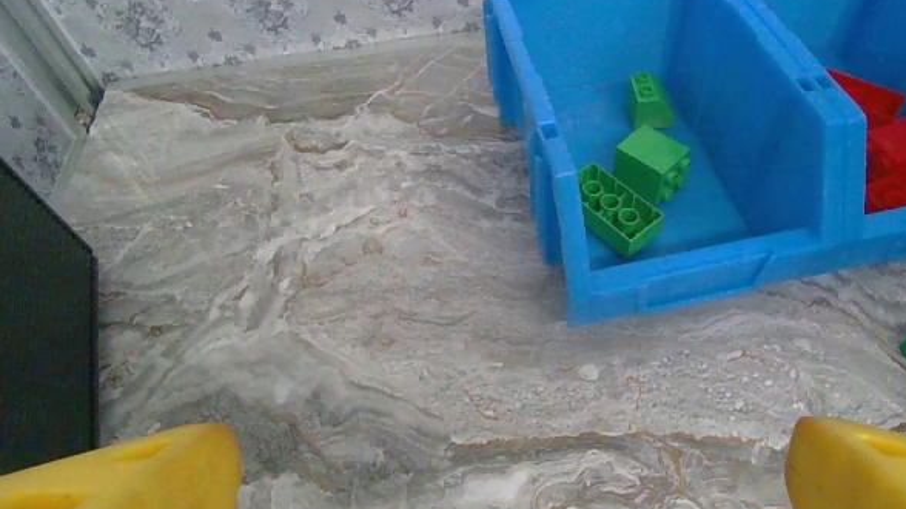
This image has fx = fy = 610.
> Suppose two grippers wait at opposite side edges of the image. Which one, left or right, has the longer reach to the green brick at (652, 110)?
left
> Suppose two grippers wait at opposite side edges of the image. Which one, left or right, has the shorter reach to the green brick at (652, 110)?
right
> If pixel rows were numbered from the bottom of the photo upward, which of the green brick at (652, 110) or the green lego at (618, 215) would sit on a higher-numbered row?
the green brick
